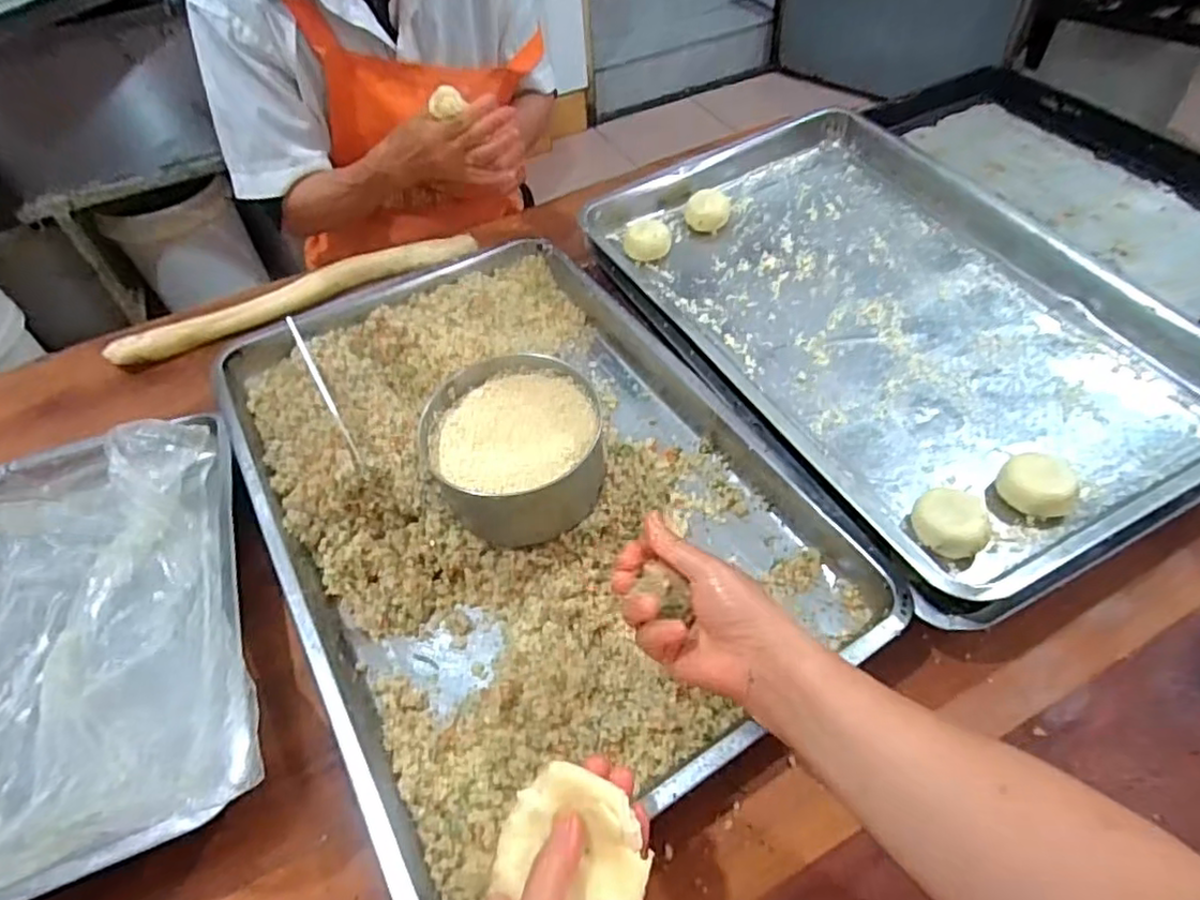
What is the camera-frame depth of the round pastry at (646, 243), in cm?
78.5
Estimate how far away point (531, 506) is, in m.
0.512
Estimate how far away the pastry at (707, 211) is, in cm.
80.8
